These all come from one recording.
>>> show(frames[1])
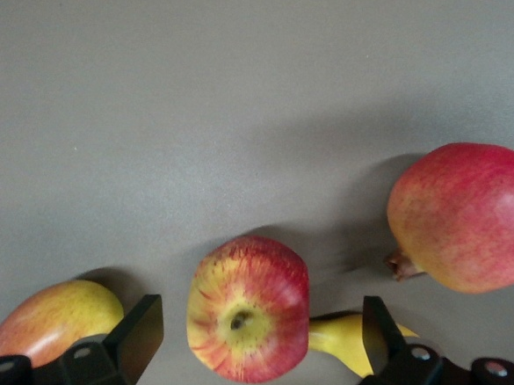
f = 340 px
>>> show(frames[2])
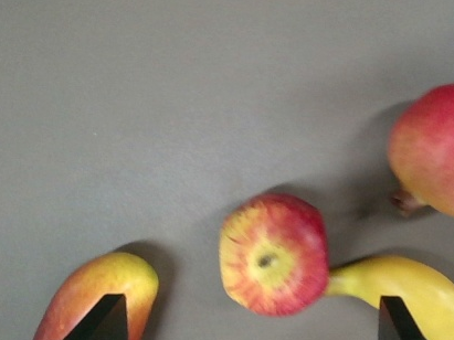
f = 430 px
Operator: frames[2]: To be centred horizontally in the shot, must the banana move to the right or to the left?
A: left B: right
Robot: A
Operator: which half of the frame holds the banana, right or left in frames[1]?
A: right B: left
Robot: A
